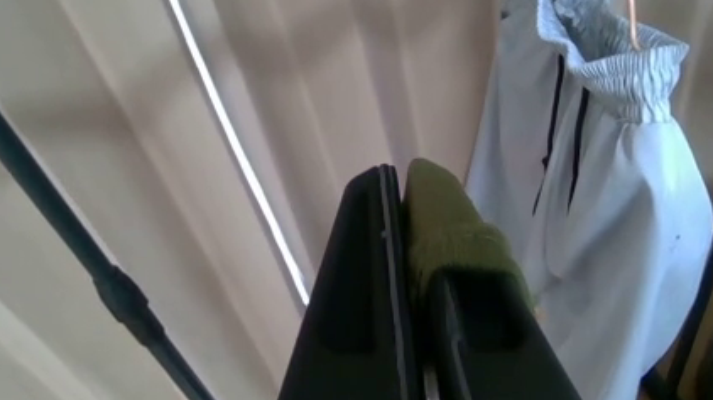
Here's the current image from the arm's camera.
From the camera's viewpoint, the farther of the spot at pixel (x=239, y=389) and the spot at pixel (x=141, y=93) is the spot at pixel (x=239, y=389).
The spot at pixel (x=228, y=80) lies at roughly 660 mm from the camera.
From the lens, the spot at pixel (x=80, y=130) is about 649 mm away.
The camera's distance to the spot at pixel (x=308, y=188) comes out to 805 mm.
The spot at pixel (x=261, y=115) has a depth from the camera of 707 mm.
